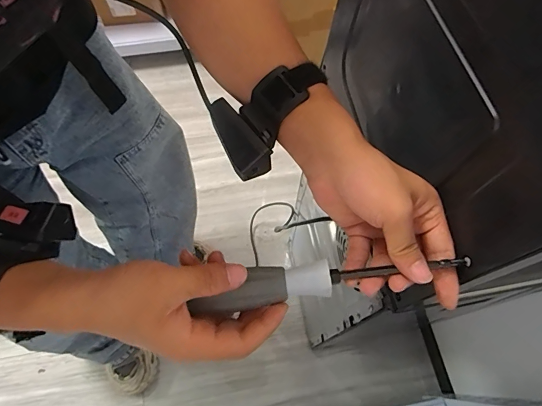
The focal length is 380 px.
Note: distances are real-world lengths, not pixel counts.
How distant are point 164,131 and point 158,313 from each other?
50.8 centimetres

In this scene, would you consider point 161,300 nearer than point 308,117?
Yes

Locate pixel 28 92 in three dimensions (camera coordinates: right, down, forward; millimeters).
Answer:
(-284, -129, 442)

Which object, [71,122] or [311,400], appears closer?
[71,122]

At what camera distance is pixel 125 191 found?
0.74 metres

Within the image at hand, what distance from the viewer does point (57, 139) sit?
19.93 inches

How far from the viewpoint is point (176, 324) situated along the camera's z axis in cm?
24.3

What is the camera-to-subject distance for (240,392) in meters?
1.01

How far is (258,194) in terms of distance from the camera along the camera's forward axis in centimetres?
123.2

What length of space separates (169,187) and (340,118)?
577 mm

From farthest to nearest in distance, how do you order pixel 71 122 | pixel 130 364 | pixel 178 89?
pixel 178 89 > pixel 130 364 > pixel 71 122

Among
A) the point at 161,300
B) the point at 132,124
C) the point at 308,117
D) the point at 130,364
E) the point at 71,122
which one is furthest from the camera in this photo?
the point at 130,364

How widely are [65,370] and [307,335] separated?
65.9 cm

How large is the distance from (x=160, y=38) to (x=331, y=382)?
1.24 metres

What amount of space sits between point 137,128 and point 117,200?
0.22 meters

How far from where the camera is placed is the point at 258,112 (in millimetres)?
308

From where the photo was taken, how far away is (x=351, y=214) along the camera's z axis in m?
0.30

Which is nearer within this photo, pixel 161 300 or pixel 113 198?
pixel 161 300

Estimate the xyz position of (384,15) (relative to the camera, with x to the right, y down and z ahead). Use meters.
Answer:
(0.096, -0.160, 0.321)

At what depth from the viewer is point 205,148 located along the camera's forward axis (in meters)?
1.32

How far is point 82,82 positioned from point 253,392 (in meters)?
0.86

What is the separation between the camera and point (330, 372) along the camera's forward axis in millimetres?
1049

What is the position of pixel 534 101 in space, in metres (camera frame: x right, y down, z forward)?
(0.137, -0.053, 0.196)
